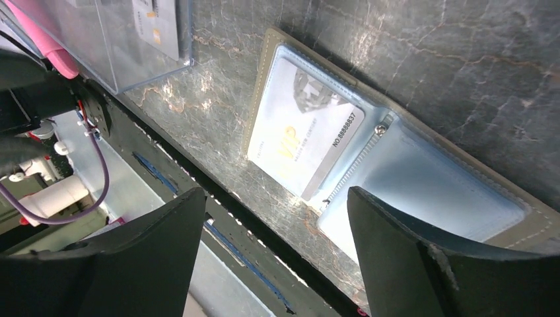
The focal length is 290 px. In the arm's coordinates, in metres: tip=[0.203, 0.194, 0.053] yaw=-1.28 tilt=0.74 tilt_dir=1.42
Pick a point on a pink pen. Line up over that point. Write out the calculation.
Pink pen: at (53, 51)
Where the gripper would land: (314, 162)
Offset right in the image ≈ -0.421 m
Offset up in the image ≈ 0.006 m
Image right, in the arm's axes = (cos(yaw), sin(yaw)) = (cos(-1.28), sin(-1.28)) = (0.287, -0.958)
Image up, in the arm's axes = (-sin(yaw), cos(yaw)) = (0.958, 0.287)
Move = offset right * image right + offset up * image up = -0.421 * (0.287, -0.958) + 0.006 * (0.958, 0.287) = (-0.115, 0.405) m
Goal = tip + move = (0.203, 0.194) + (-0.115, 0.405) = (0.088, 0.599) m
Distance to move = sqrt((-0.115)^2 + 0.405^2) = 0.421 m
Already lined up (within 0.02 m)? 0.421 >= 0.02, so no
